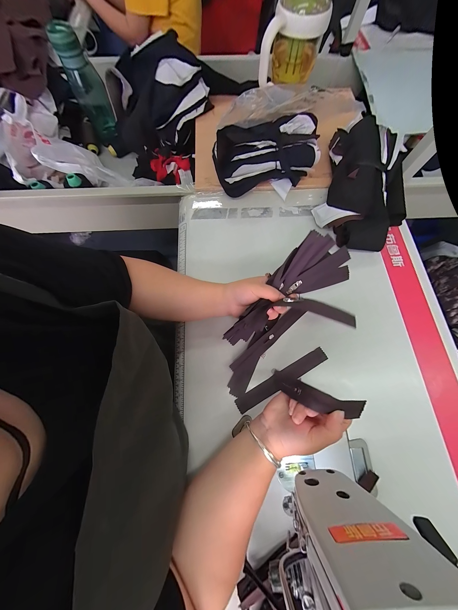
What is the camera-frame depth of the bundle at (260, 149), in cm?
45.1
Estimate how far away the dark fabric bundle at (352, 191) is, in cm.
43.0
